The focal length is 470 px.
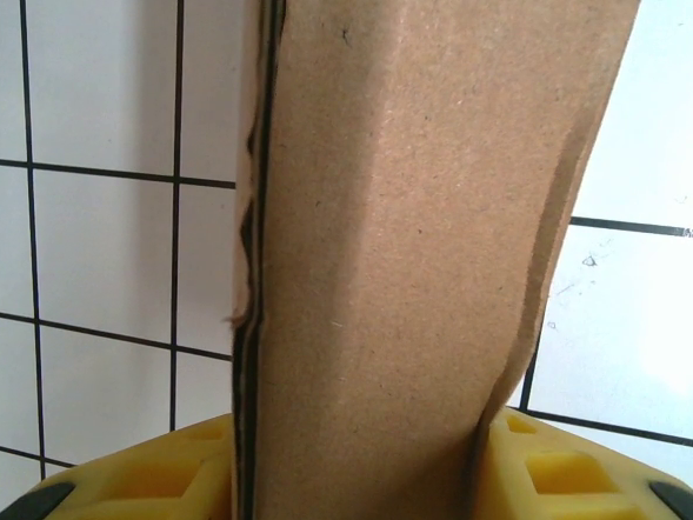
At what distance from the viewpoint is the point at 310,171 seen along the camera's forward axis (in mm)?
62

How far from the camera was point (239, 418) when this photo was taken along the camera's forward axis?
70 millimetres

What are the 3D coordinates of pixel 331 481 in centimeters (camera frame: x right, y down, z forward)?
(-0.2, 3.5, 7.4)

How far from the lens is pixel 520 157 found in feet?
0.213

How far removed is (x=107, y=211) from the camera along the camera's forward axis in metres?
0.273

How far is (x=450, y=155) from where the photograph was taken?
64 millimetres

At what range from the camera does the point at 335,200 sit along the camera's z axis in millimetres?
63

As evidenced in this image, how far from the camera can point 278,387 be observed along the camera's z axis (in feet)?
0.226

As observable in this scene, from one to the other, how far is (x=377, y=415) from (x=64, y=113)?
0.923 feet

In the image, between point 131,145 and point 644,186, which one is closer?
point 644,186

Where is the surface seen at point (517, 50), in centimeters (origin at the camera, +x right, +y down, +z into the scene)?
(2.2, -2.7, 6.1)

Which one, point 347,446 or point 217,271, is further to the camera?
point 217,271

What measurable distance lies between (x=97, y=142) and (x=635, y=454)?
0.334m

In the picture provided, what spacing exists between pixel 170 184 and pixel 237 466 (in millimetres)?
221

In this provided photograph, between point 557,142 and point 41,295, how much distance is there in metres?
0.323

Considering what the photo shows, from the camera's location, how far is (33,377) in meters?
0.306

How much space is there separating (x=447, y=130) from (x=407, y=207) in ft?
0.038

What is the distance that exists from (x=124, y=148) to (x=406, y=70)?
0.247m

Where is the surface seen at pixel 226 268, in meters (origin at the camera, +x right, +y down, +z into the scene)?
(-0.068, 0.005, 0.262)

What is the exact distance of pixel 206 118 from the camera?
9.83 inches

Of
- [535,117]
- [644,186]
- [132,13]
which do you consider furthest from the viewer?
[132,13]

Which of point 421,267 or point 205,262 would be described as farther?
point 205,262

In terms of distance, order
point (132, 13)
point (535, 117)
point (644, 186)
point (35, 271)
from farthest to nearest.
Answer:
1. point (35, 271)
2. point (132, 13)
3. point (644, 186)
4. point (535, 117)
